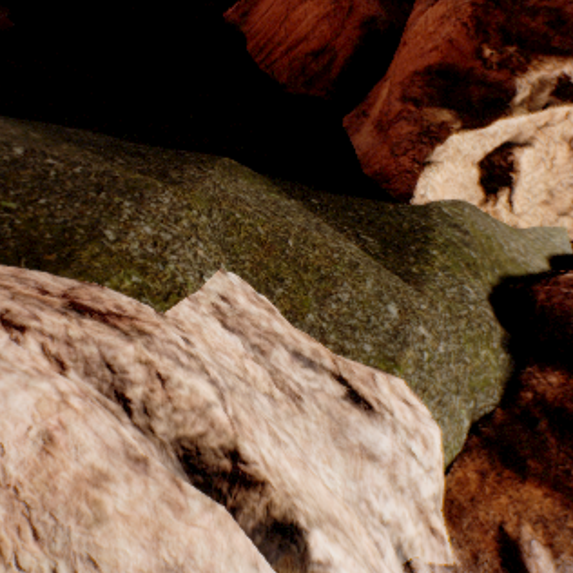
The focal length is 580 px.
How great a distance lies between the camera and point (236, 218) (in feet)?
15.4

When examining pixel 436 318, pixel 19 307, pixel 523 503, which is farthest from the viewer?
pixel 436 318

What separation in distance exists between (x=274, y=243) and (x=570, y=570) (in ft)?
9.88

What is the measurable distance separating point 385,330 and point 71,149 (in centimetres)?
334

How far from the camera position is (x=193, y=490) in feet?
6.74

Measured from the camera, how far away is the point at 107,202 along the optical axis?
4263 millimetres

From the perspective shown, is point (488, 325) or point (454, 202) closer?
point (488, 325)

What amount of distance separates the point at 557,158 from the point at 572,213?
44.1 inches

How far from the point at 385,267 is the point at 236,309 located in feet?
5.76

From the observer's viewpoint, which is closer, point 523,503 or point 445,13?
point 523,503

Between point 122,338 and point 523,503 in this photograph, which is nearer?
point 122,338

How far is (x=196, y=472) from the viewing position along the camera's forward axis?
2.51 m

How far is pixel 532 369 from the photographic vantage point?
16.8ft

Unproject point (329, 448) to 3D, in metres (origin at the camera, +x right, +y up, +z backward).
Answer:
(0.24, -0.96, -3.53)

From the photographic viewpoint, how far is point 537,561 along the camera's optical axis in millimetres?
3991

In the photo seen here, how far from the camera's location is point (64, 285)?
3282 mm

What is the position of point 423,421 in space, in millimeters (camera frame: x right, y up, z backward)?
(915, -917, -4107)

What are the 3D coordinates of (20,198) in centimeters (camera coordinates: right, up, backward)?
(-195, 65, -406)

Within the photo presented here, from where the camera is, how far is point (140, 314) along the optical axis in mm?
3053

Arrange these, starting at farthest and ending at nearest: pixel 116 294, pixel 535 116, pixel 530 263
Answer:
pixel 535 116
pixel 530 263
pixel 116 294

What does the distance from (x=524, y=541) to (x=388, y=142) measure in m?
4.41

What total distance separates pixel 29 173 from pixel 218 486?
3099 mm

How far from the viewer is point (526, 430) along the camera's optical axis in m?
4.76
